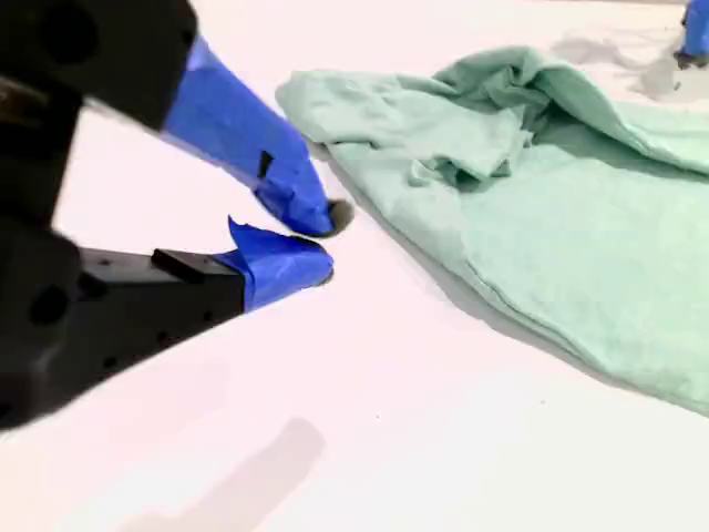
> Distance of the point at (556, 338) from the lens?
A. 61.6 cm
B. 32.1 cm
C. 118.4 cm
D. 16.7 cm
D
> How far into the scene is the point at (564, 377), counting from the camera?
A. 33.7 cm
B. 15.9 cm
B
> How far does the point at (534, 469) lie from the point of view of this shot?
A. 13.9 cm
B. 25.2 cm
A
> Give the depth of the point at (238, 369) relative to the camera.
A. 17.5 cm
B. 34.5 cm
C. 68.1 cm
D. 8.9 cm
A
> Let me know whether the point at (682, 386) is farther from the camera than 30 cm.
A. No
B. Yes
A
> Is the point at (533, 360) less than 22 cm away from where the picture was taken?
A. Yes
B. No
A
